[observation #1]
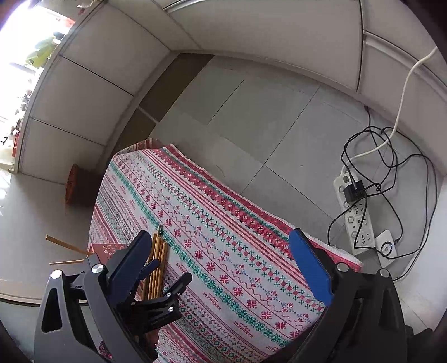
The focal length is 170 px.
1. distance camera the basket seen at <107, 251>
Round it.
0.30 m.
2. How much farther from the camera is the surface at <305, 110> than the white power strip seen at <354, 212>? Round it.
0.14 m.
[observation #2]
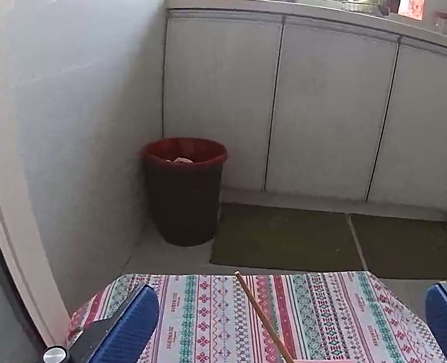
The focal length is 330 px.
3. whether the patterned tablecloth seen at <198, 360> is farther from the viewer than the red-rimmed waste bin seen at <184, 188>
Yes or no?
No.
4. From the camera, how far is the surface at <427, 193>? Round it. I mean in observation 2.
1.14 m.
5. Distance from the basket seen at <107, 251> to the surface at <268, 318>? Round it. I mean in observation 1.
0.35 m.
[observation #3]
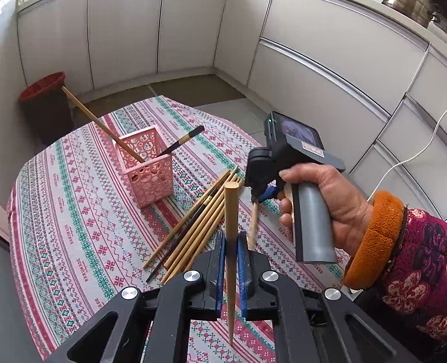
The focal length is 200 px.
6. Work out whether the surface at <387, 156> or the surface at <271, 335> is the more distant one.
The surface at <387, 156>.
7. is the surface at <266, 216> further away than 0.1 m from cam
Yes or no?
Yes.
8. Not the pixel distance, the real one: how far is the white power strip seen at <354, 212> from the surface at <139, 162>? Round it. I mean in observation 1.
0.56 m.
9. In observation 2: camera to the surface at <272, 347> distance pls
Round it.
0.43 m.
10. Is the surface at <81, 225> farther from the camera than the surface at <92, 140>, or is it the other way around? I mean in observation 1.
The surface at <92, 140>.
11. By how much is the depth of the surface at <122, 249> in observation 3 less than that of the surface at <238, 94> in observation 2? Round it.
0.85 m.
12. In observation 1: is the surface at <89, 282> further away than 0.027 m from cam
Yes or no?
Yes.
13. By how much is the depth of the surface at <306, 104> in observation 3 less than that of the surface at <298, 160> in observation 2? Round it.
0.39 m.
